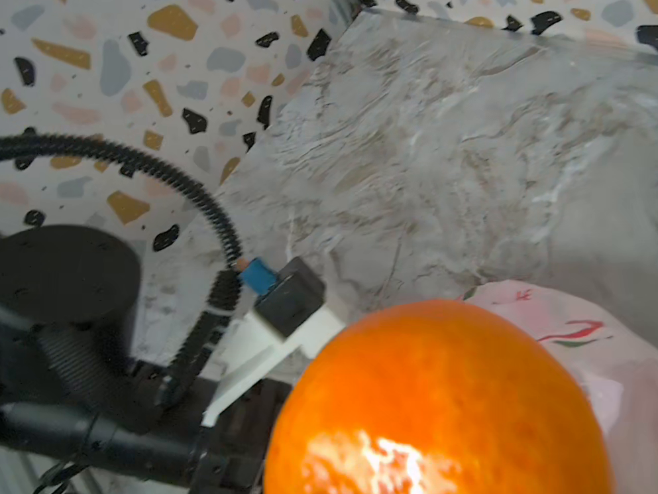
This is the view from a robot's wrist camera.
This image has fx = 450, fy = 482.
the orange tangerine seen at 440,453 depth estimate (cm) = 6.1
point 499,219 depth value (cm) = 44.9
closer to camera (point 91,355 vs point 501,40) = point 91,355
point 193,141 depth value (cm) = 74.9
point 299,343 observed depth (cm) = 25.9
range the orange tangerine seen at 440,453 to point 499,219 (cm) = 42.5
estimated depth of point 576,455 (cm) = 6.1
